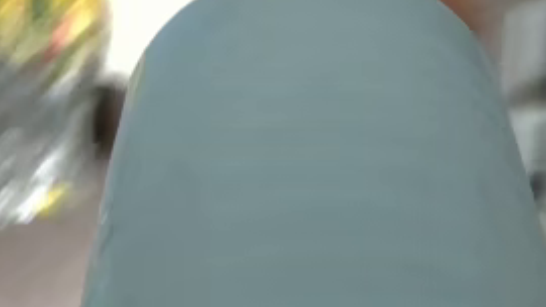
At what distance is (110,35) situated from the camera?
0.28 m

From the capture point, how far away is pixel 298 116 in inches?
3.09

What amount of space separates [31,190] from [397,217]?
0.751ft

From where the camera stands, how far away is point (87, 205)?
0.31 metres

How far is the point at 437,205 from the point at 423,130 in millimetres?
11

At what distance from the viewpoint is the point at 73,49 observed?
11.01 inches

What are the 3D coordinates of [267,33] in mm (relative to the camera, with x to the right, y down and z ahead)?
(0, -17, 91)

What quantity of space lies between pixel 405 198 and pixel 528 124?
0.19 m

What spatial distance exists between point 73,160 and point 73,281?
7.0cm

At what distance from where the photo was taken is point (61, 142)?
0.891 feet

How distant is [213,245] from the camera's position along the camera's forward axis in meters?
0.07

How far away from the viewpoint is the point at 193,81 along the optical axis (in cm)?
9.0

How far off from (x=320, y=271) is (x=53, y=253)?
272 millimetres

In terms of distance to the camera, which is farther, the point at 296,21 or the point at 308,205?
the point at 296,21

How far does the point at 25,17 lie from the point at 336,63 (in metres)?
0.23

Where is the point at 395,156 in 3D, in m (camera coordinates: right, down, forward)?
(0.014, 0.000, 0.074)

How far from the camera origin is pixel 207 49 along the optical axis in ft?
0.31

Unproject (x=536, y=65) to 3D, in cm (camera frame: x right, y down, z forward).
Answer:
(9.8, -3.3, 23.4)

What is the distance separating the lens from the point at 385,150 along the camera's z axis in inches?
2.94
